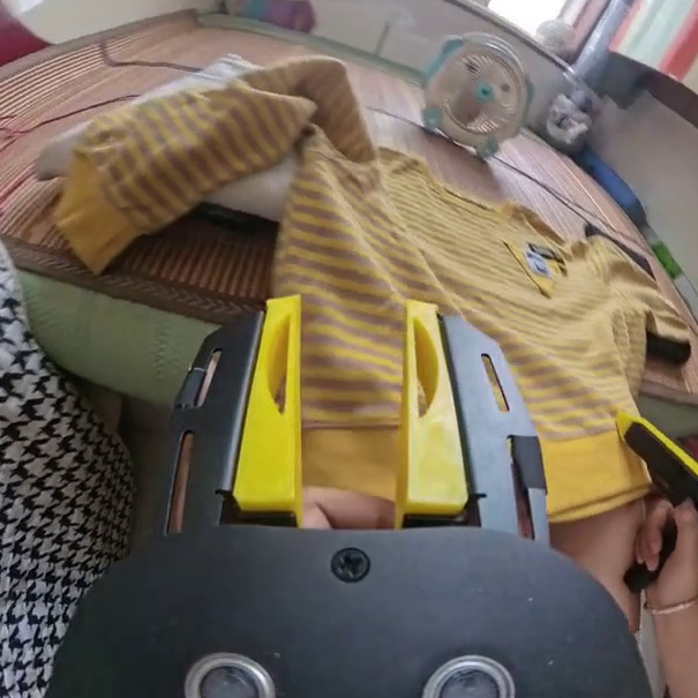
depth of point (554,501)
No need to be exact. approx. 25 centimetres
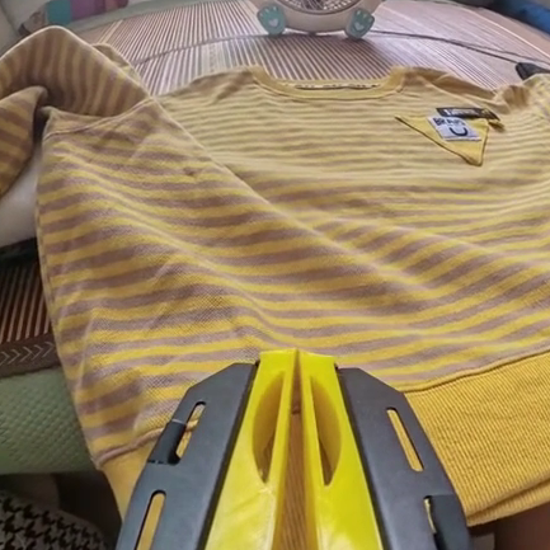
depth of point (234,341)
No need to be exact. approx. 18 centimetres
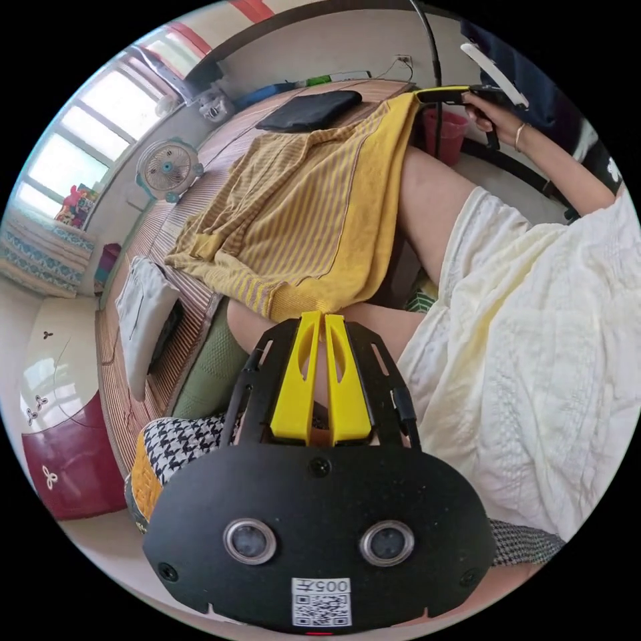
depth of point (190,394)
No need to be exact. approx. 35 centimetres
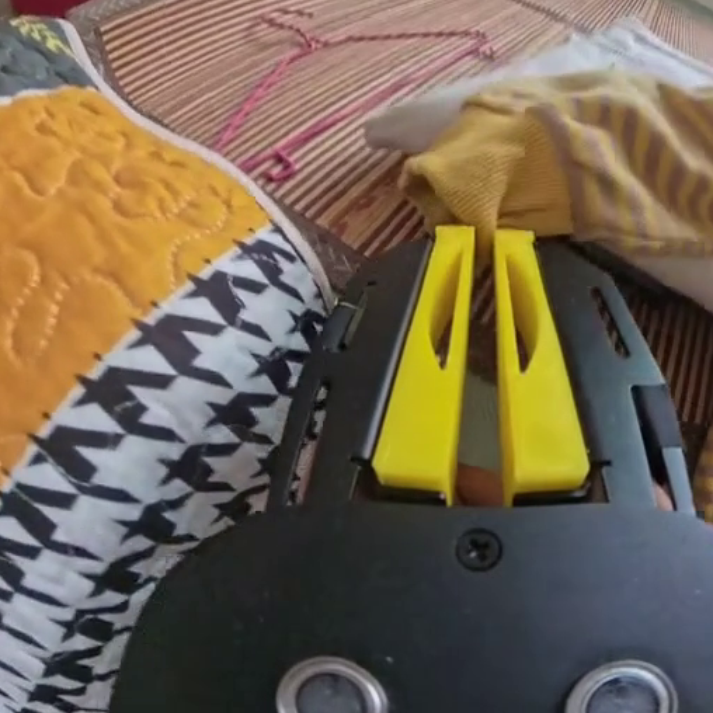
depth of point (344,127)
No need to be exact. approx. 31 centimetres
